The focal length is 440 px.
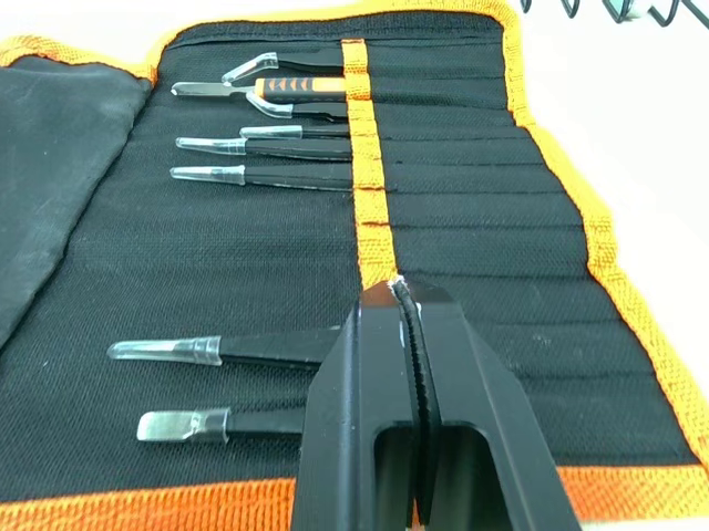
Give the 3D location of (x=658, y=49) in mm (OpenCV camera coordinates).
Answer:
(161, -114, 229)

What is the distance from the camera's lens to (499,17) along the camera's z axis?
20.7 centimetres

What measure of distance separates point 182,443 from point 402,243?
0.072m

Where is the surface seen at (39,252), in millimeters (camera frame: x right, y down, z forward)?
(-86, -3, 119)

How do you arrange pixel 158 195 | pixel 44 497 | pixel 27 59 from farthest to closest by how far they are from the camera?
pixel 27 59 → pixel 158 195 → pixel 44 497

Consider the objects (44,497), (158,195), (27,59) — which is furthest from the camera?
(27,59)

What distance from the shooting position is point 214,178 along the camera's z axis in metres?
0.143

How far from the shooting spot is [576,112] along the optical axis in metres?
0.173

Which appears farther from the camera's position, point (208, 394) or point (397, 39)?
point (397, 39)

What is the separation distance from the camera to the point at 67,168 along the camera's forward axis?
0.144 metres

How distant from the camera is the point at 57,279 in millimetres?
116

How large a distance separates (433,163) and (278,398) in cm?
9.5

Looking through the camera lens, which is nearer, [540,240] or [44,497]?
[44,497]

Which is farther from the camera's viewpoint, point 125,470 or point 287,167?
point 287,167

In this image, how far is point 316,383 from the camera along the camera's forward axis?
0.068 metres

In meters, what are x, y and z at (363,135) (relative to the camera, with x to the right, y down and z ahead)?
(0.003, -0.046, 0.156)

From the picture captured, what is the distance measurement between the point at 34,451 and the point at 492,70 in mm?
203

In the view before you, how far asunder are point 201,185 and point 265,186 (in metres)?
0.021

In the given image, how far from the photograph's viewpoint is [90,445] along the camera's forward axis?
88mm

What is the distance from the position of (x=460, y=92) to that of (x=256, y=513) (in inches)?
6.56

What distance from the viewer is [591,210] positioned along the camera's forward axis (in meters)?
0.127

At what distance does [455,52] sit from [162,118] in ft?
0.425

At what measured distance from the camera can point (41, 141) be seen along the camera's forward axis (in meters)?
0.150
